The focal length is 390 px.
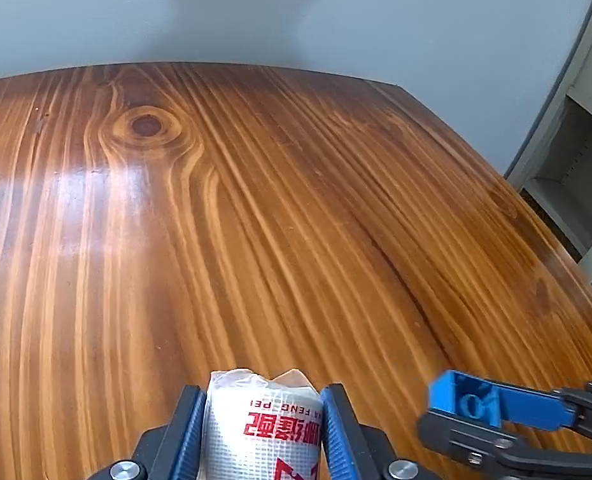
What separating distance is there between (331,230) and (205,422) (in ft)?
0.652

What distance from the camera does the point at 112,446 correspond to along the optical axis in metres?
0.140

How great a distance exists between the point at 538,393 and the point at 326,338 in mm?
124

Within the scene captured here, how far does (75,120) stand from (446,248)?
354 mm

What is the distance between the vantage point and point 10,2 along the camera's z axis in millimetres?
349

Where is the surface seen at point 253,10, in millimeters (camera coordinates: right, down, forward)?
(-55, -350, 516)

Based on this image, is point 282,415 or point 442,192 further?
point 442,192

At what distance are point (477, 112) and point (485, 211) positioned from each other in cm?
59.7

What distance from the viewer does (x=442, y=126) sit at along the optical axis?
548mm

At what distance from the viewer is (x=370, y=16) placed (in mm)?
591

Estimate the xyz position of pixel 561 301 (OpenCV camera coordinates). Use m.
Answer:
(0.264, 0.050, 0.320)

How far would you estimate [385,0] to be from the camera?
0.576 metres

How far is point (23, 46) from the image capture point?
39.9 centimetres

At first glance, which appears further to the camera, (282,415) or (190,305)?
(190,305)

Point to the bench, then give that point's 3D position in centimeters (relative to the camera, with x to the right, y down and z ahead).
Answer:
(74,253), at (-13.3, 0.5, 21.0)

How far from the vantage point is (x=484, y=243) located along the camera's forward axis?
0.343 meters

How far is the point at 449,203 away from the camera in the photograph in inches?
14.77

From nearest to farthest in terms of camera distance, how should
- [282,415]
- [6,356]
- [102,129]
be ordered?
[282,415] → [6,356] → [102,129]
